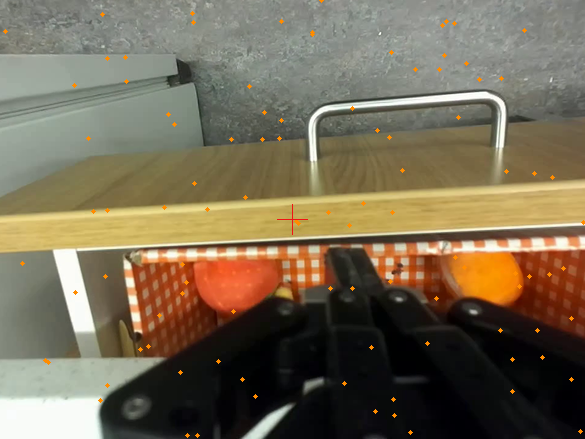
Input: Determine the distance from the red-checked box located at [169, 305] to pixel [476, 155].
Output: 193 mm
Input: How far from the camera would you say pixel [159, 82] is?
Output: 822 mm
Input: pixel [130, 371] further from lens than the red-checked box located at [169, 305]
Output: no
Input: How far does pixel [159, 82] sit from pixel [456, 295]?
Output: 702 mm
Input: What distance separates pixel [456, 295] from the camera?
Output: 299 mm
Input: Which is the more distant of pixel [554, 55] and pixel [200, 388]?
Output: pixel [554, 55]
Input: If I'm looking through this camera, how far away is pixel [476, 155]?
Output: 237 mm
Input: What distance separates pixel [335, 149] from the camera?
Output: 280 mm
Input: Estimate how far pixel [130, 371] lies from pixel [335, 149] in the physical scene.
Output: 172 mm
